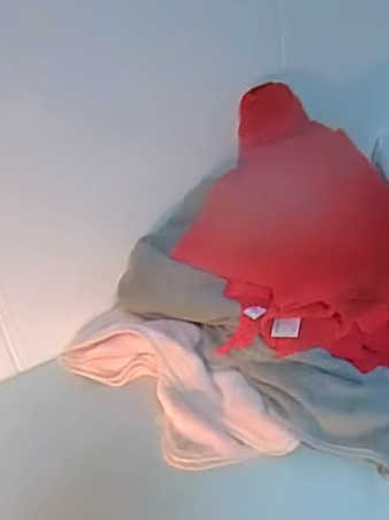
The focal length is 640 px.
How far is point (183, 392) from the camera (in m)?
0.663
